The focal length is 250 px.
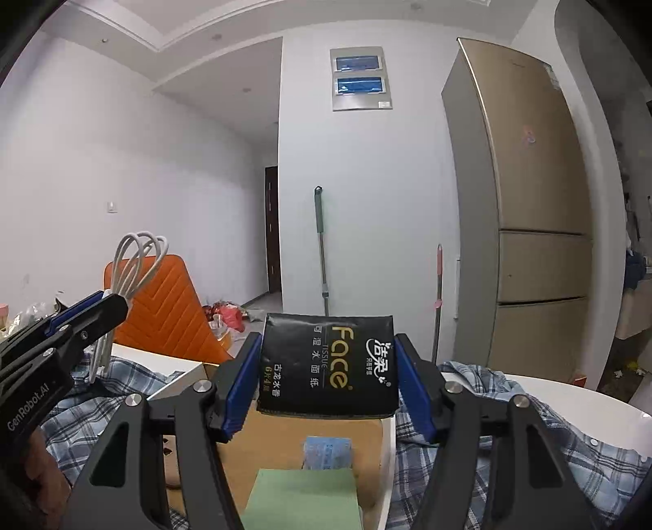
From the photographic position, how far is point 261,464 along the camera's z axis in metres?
0.17

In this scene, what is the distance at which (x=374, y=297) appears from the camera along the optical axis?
127.5 centimetres

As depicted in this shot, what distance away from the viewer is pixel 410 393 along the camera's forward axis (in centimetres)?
8.6

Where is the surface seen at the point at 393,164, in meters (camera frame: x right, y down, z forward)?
(0.350, -0.555, 1.166)

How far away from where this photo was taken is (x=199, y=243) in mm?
2440

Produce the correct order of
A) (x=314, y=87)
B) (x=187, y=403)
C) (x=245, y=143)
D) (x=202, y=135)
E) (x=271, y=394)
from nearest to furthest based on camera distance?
(x=187, y=403) < (x=271, y=394) < (x=314, y=87) < (x=202, y=135) < (x=245, y=143)

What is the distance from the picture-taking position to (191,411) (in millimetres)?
62

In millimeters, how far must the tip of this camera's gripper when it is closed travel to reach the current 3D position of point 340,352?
20

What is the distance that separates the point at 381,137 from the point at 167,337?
4.398 ft

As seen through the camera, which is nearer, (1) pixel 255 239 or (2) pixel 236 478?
(2) pixel 236 478

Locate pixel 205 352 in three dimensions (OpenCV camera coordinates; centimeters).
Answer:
(-45.0, 30.3, 83.7)

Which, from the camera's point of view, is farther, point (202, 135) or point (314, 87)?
point (202, 135)

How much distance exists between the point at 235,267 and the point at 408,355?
3.34 meters

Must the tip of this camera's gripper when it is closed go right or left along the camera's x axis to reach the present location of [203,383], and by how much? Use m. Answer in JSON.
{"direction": "left", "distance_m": 0.045}

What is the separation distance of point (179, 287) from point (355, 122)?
1.17 m

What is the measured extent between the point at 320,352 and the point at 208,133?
313.3cm

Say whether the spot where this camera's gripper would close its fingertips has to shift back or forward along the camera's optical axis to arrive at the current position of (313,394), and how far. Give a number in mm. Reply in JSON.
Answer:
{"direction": "back", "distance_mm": 29}

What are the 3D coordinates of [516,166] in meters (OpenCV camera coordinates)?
(0.656, -0.362, 0.615)

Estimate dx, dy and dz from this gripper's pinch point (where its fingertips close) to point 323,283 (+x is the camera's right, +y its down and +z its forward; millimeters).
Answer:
(-8, 20, 1168)

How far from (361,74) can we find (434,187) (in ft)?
2.58

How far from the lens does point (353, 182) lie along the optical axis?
1.22 m

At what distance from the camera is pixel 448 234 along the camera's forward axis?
1160 mm

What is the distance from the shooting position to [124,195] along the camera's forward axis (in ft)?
4.55

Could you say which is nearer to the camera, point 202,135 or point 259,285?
point 202,135

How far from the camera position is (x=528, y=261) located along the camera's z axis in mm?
651

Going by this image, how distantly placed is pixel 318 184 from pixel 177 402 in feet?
4.24

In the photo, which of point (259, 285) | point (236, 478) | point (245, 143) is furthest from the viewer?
point (259, 285)
